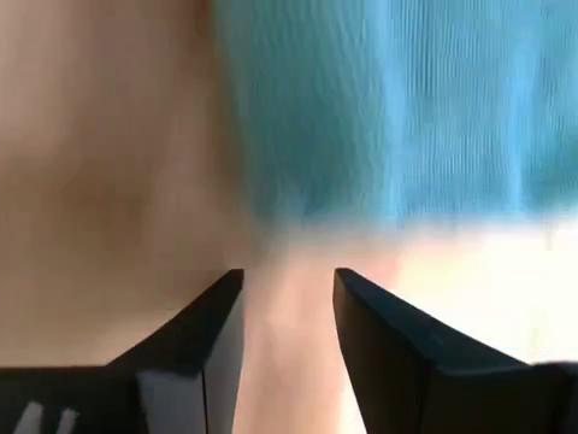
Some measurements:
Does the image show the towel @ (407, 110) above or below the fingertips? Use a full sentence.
In the image, the towel @ (407, 110) is above the fingertips.
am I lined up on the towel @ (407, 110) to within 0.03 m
no
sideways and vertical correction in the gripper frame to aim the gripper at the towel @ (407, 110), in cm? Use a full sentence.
The in-plane displacement from the gripper axis to the towel @ (407, 110) amounts to 4.1 cm right and 4.3 cm up.
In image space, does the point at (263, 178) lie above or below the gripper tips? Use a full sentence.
In the photo, the point at (263, 178) is above the gripper tips.
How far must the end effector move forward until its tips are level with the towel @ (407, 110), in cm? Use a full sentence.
Along the gripper's pointing direction, the towel @ (407, 110) lies ahead of the fingertips by 4.4 cm.
